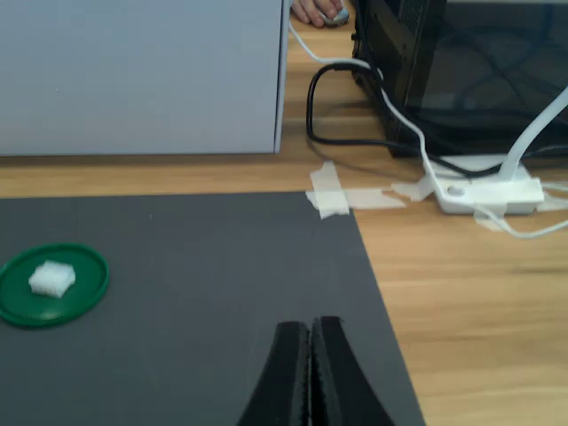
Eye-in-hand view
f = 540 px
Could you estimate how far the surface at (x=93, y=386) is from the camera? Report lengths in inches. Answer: 14.7
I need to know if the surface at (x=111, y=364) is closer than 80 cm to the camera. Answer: yep
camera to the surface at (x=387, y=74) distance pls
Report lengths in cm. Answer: 63.5
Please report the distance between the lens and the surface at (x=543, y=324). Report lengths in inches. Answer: 17.3
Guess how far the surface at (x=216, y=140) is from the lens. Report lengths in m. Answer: 0.578
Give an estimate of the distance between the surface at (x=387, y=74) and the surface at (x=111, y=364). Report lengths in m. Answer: 0.441
